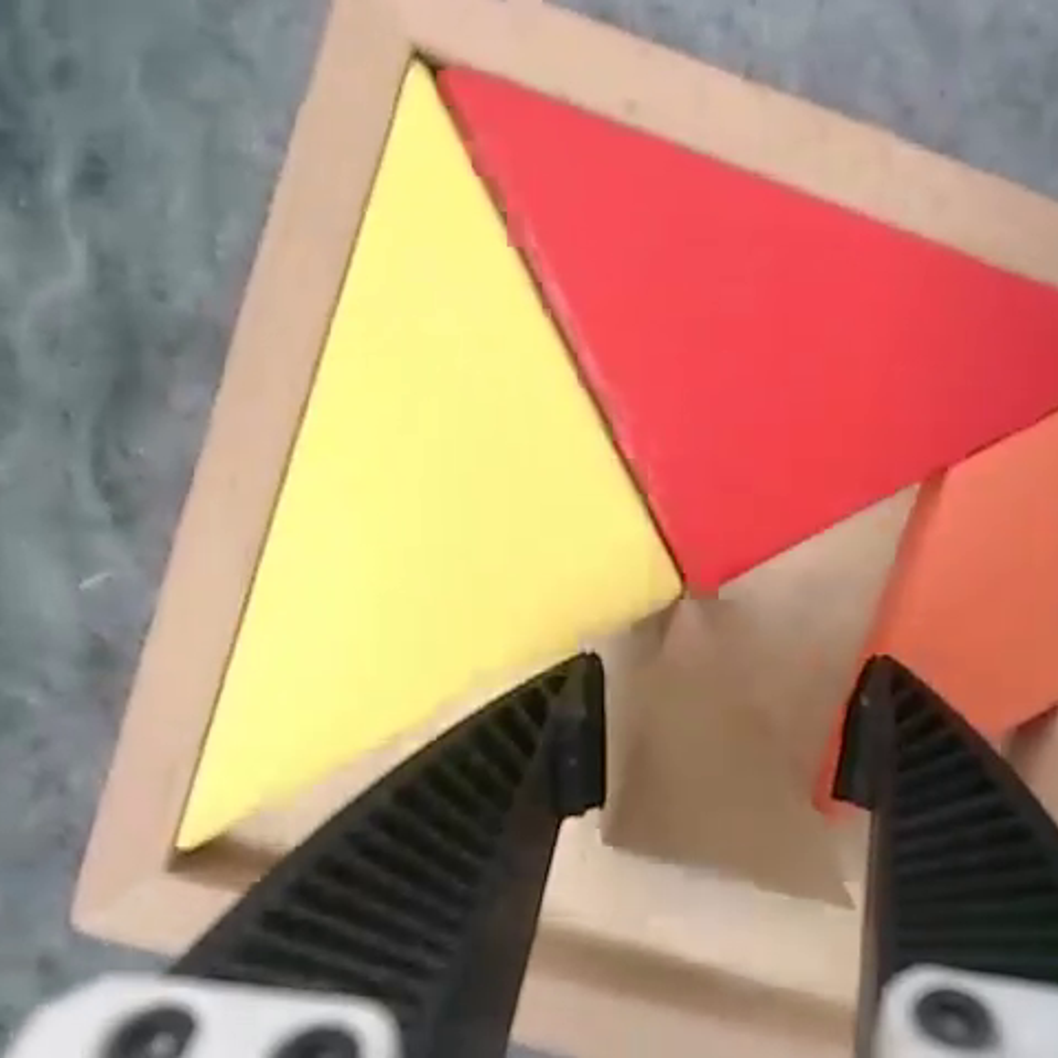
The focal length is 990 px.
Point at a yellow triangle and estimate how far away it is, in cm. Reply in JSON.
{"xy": [430, 463], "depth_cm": 12.3}
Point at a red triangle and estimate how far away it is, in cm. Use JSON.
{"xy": [781, 331], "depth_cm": 12.6}
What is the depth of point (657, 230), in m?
0.123
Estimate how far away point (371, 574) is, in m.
0.124
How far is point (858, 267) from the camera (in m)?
0.126
